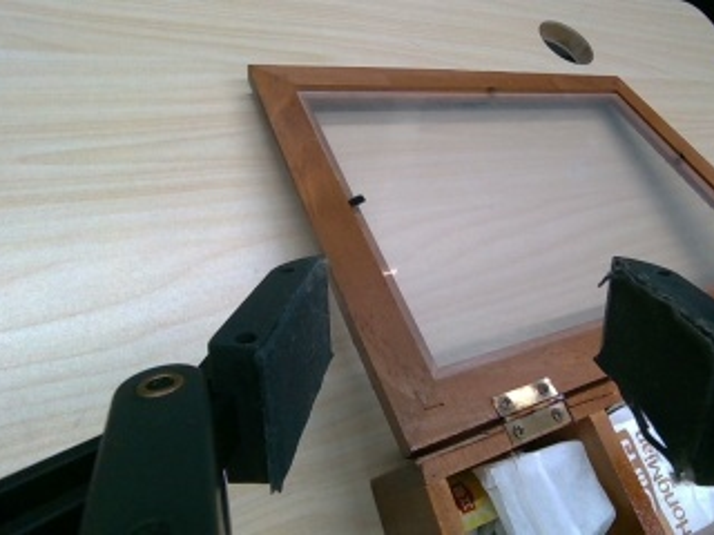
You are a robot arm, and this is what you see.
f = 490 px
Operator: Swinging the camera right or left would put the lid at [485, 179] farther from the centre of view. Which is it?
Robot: Left
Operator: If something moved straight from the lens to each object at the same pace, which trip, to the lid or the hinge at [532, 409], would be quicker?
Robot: The hinge
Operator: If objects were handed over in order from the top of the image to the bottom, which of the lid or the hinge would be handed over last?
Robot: The hinge
